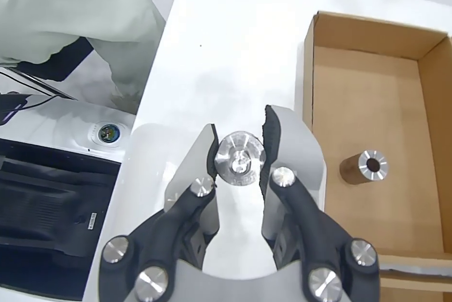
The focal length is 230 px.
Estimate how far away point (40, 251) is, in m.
0.537
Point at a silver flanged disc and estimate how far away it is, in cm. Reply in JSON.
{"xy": [373, 164], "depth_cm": 28.2}
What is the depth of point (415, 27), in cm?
33.2
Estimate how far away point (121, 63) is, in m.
0.578
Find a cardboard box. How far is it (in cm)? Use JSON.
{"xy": [433, 100], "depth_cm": 34.7}
